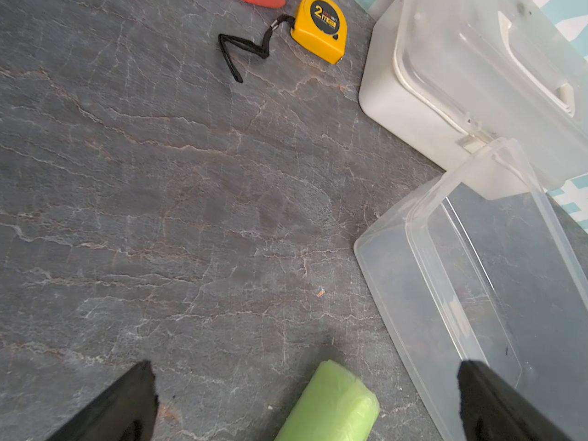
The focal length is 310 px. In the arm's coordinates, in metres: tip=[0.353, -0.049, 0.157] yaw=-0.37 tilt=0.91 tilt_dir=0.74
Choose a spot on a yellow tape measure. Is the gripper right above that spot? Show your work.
Yellow tape measure: at (319, 31)
Spot straight below the gripper: (199, 346)
Error right in the image ≈ 0.083 m
Error up in the image ≈ 0.275 m
Image right, in the arm's axes = (cos(yaw), sin(yaw)) = (cos(-0.37), sin(-0.37)) = (0.932, -0.362)
Image up, in the arm's axes = (-sin(yaw), cos(yaw)) = (0.362, 0.932)
Move = error right × image right + error up × image up = 0.083 × (0.932, -0.362) + 0.275 × (0.362, 0.932) = (0.177, 0.226) m
Goal = tip + move = (0.353, -0.049) + (0.177, 0.226) = (0.530, 0.177) m
Distance to move = √(0.177² + 0.226²) = 0.287 m
Lined up (within 0.02 m)? 0.287 ≥ 0.02, so no
